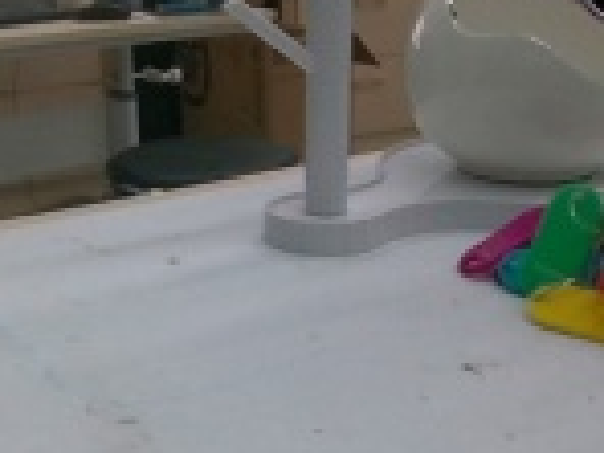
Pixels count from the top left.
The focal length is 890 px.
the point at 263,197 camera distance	53.8 centimeters.
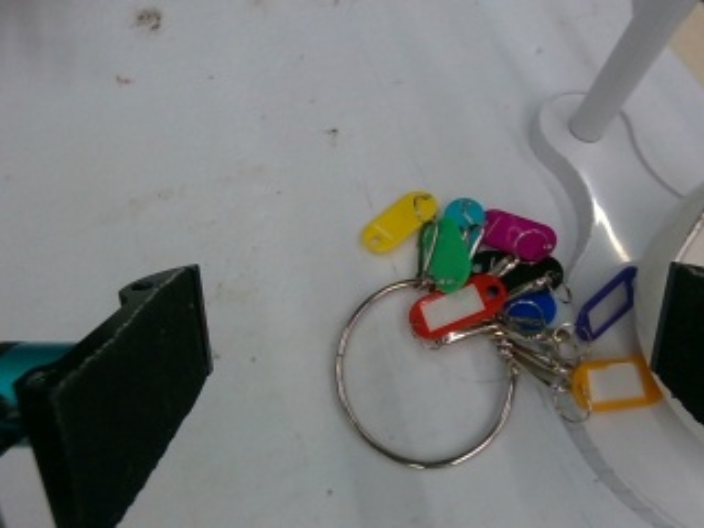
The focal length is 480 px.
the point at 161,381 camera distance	7.9 centimeters.
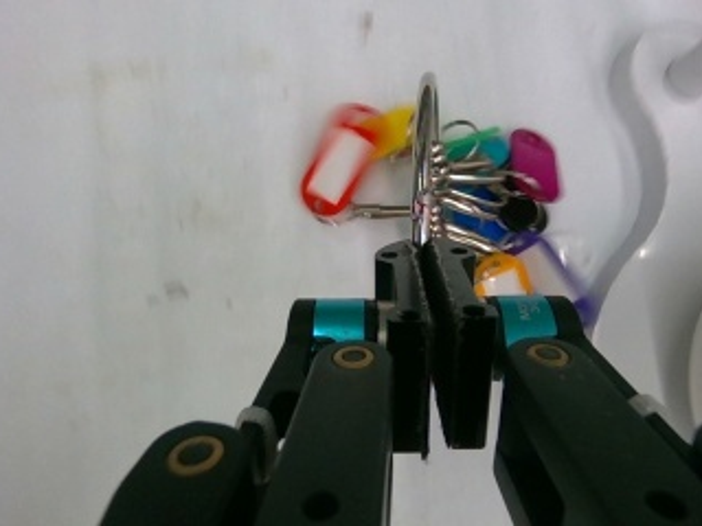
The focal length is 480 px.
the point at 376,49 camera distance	21.4 centimeters.
